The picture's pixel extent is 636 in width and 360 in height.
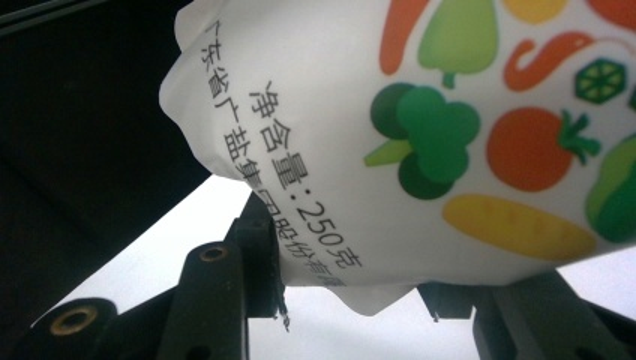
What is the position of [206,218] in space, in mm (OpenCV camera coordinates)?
(-118, 41, 346)

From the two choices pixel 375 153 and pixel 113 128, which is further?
pixel 113 128

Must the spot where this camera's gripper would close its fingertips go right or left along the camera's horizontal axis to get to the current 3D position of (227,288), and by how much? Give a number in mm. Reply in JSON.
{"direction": "left", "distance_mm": 25}

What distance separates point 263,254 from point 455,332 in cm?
12.0

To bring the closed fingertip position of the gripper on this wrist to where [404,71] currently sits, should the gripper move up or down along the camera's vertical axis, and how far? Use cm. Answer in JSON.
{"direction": "up", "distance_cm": 2.2}

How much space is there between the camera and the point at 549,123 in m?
0.042

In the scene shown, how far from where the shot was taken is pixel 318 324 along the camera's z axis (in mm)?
183

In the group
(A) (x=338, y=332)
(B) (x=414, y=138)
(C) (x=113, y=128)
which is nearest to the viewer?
(B) (x=414, y=138)

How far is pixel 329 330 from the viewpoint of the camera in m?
0.177

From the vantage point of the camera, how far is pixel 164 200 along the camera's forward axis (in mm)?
1040

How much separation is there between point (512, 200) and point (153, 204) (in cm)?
111.9

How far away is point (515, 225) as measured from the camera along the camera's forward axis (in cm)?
5.1

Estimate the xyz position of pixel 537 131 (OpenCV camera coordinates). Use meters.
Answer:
(0.029, -0.006, 0.043)

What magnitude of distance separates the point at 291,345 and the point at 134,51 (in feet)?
3.298

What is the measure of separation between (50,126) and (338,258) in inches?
41.34

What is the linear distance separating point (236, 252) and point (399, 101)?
0.150 ft

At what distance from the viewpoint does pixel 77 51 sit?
33.37 inches

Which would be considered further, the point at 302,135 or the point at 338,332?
the point at 338,332

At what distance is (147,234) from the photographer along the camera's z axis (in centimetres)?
36.7

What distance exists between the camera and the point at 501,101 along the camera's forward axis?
42mm

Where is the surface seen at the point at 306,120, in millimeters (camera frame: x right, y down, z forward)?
(-2, -10, 53)

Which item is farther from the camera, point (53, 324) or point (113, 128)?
point (113, 128)

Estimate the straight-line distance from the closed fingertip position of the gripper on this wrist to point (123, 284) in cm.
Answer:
28.3

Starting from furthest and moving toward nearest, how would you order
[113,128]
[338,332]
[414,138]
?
[113,128], [338,332], [414,138]

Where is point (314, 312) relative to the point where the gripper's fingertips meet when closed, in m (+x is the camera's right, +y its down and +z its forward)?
(-0.011, 0.072, 0.079)

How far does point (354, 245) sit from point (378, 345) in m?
0.120

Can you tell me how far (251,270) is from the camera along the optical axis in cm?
7.4
